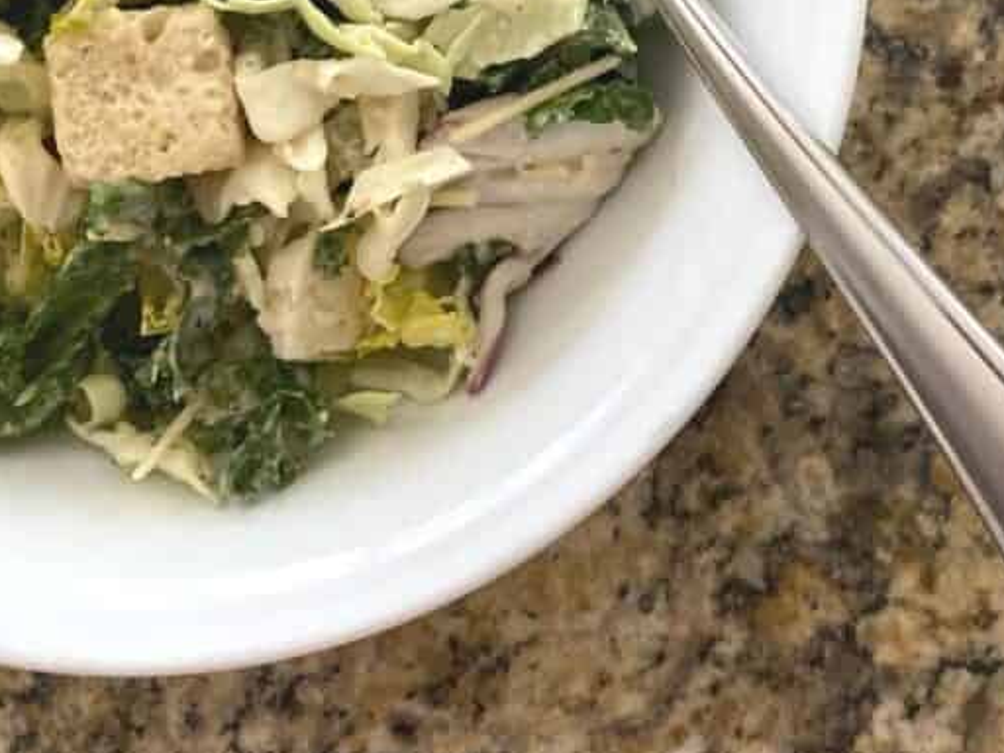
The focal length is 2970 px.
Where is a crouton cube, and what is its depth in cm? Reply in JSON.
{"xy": [144, 95], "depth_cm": 40.6}
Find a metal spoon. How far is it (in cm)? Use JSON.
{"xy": [957, 369], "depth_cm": 35.1}
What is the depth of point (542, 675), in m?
0.445
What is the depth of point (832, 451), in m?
0.446
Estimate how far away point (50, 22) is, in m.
0.419
